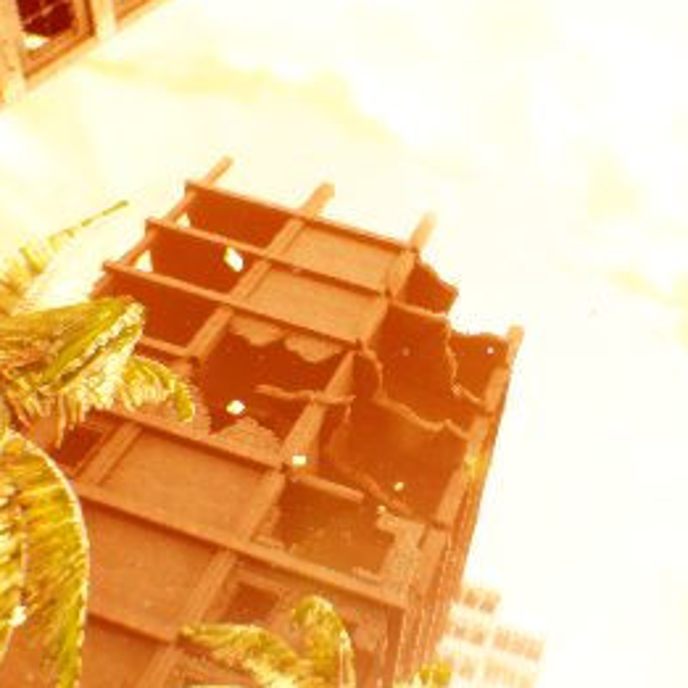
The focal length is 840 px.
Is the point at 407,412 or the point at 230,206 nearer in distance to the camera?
the point at 407,412

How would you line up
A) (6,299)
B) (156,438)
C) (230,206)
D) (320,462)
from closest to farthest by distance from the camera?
(6,299) < (156,438) < (320,462) < (230,206)

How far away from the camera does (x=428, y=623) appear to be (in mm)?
36173

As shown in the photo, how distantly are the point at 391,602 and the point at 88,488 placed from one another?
383 inches

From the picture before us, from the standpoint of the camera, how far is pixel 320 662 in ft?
50.2

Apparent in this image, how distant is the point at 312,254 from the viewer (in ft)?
116

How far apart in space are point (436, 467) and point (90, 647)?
1527cm

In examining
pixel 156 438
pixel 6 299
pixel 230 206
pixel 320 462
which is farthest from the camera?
pixel 230 206

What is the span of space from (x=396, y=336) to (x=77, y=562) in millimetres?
25278

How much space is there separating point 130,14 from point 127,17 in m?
0.12

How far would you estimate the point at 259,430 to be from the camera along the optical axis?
2859cm

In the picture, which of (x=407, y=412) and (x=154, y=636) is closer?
(x=154, y=636)

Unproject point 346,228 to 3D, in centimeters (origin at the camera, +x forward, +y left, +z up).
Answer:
(3615, -39, 488)

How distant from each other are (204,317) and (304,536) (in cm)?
960

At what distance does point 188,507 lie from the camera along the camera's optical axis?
26485 millimetres

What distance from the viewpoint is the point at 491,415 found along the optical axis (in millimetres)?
35880

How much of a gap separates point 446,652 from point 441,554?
126 ft

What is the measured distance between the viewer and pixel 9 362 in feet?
34.7

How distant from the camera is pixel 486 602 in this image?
72257 millimetres

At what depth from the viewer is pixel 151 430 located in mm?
28456

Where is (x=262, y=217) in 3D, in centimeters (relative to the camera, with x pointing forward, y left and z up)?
(3755, 322, 544)

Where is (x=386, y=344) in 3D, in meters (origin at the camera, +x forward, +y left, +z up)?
(34.99, -1.99, -0.04)

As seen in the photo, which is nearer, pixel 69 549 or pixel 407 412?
pixel 69 549
